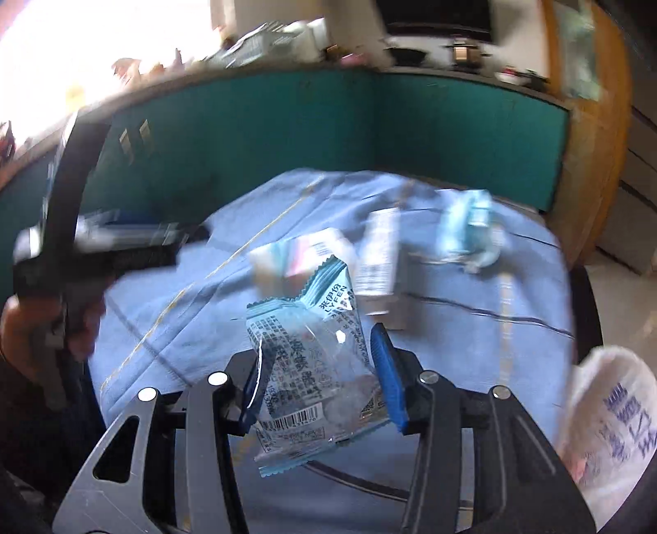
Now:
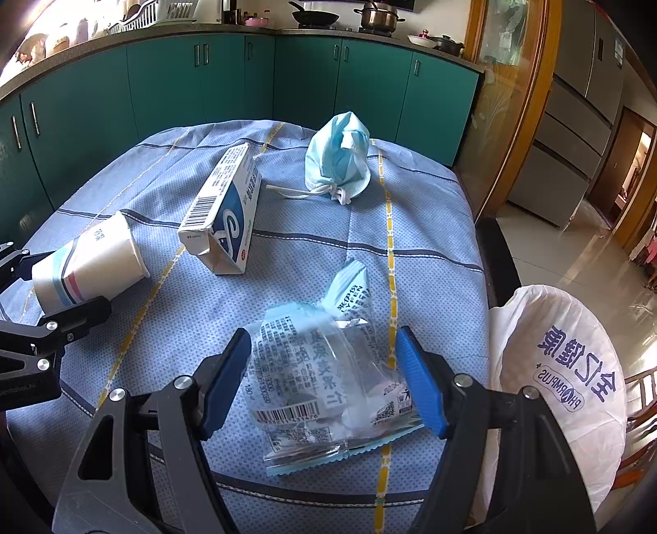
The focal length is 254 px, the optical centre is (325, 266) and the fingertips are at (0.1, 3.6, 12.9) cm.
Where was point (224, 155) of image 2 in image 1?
[373, 217]
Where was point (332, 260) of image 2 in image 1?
[463, 324]
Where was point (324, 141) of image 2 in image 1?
[459, 215]
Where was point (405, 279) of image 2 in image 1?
[514, 342]
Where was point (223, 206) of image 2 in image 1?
[391, 274]
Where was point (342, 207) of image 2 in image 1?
[468, 275]
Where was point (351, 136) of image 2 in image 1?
[482, 214]
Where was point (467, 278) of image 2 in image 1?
[560, 342]
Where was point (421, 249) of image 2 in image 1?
[528, 317]
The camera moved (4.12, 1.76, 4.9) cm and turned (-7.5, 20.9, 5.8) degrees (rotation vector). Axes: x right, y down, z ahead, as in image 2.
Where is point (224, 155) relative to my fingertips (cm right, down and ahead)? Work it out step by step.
In image 1: (373, 217)
Lens distortion: too large to triangulate
Depth ≈ 20.2 cm
Right of the camera ≈ -9.2 cm
Down from the camera ≈ -10.1 cm
From the fingertips = (right, down, depth) - fingertips = (-9.2, -10.1, 20.2) - (0.1, 3.6, 12.9) = (-9.3, -13.7, 7.3) cm
Would the fingertips close on that exact spot? no
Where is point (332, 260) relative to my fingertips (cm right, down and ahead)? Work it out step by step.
In image 1: (463, 324)
Lens distortion: too large to triangulate
Depth ≈ 17.5 cm
Right of the camera = (x - centre x) * depth / focal length = (332 - 325) * 17.5 / 254 = 0.5 cm
Down from the camera = (y - centre y) * depth / focal length = (260 - 266) * 17.5 / 254 = -0.4 cm
From the fingertips = (right, down, depth) - fingertips = (0.5, -0.4, 17.5) - (0.1, 3.6, 12.9) = (0.4, -4.0, 4.6) cm
Would the fingertips close on that exact spot? no
